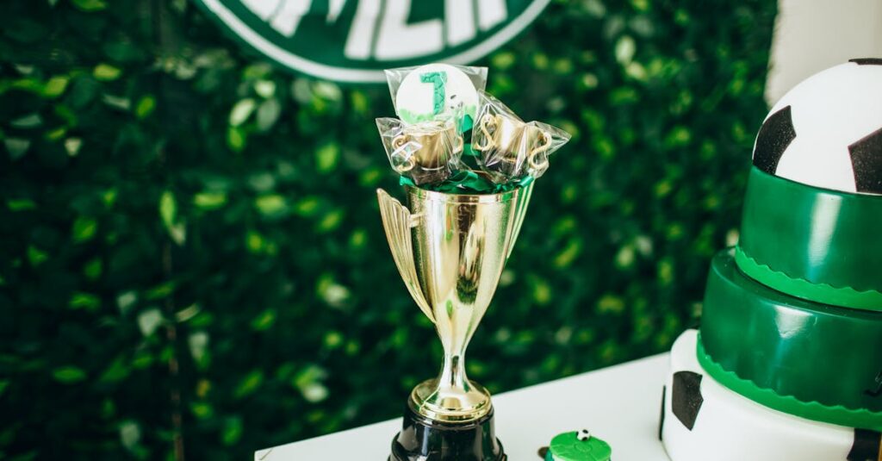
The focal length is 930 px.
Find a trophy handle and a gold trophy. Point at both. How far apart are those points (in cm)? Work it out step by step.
Trophy handle: pixel (403, 244), depth ≈ 80.5 cm
Gold trophy: pixel (456, 306), depth ≈ 81.4 cm
Offset in the image plane ≈ 7.1 cm
Depth offset = 81.4 − 80.5 = 0.9 cm
Distance = √(offset in the image plane² + depth offset²) = √(7.1² + 0.9²) = 7.2 cm
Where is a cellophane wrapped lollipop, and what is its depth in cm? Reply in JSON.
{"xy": [437, 93], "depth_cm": 78.6}
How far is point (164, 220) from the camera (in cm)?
113.8
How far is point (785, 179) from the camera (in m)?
0.809
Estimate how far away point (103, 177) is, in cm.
109.6
